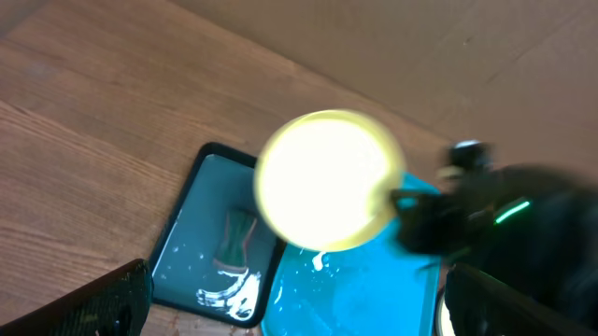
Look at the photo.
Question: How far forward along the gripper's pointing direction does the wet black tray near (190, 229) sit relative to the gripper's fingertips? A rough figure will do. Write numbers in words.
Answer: thirty-three centimetres

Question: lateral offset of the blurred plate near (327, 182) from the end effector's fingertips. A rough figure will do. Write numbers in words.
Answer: four centimetres to the right

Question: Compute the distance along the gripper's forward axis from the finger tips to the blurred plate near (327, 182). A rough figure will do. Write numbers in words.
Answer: twenty-nine centimetres

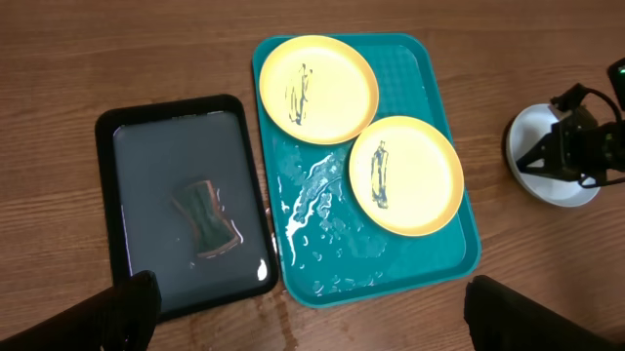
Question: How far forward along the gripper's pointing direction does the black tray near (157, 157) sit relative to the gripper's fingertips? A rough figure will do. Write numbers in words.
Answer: thirty-three centimetres

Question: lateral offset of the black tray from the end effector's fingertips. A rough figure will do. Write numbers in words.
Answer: twenty-one centimetres to the left

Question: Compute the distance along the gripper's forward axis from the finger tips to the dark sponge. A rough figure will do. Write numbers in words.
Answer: twenty-eight centimetres

